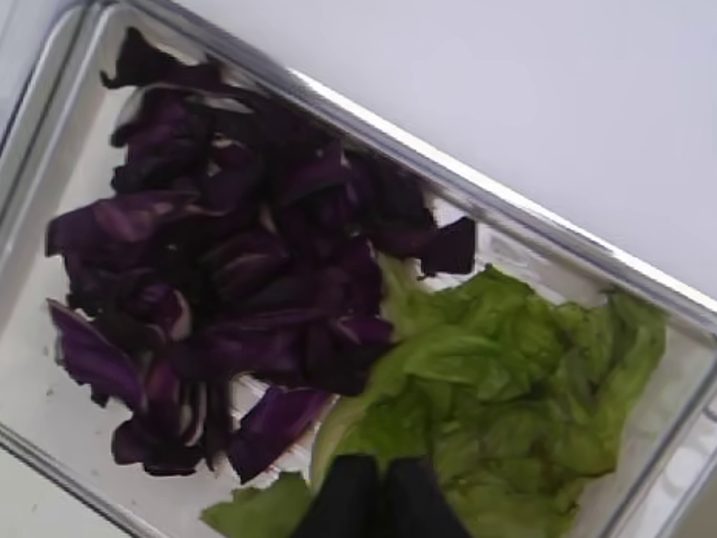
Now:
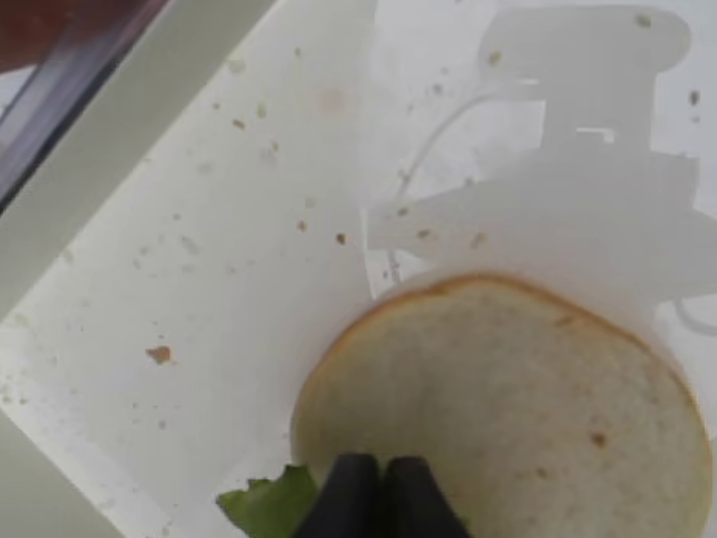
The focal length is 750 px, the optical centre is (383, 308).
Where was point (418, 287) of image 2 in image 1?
out of view
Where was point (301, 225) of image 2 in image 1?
out of view
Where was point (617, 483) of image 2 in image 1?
out of view
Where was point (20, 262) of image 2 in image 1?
out of view
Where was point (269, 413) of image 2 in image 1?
out of view
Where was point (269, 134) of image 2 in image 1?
out of view
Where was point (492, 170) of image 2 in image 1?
out of view
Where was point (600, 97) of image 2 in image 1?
[86, 516]
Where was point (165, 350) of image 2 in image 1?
out of view
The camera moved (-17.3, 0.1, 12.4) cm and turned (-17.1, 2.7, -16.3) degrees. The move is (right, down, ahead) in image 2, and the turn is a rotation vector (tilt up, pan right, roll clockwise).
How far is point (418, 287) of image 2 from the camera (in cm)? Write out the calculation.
In image 1: out of view, so can't triangulate
Depth ≈ 17.8 cm
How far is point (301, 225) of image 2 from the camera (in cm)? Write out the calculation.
In image 1: out of view, so can't triangulate
Depth ≈ 18.1 cm
